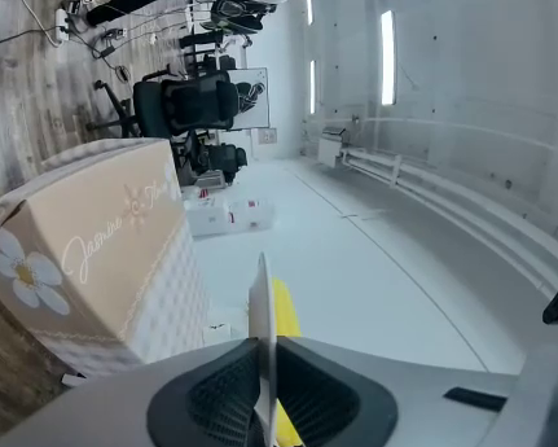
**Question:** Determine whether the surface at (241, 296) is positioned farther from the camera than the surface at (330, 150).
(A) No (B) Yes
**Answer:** (A) No

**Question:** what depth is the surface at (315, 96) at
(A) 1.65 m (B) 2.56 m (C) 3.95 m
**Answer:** (C) 3.95 m

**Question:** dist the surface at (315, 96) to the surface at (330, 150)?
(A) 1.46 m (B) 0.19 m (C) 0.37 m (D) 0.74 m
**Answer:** (A) 1.46 m

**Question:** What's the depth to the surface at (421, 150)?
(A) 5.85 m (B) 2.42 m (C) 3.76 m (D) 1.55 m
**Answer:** (B) 2.42 m

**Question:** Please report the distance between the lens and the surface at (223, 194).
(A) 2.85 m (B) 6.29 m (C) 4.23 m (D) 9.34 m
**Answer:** (A) 2.85 m

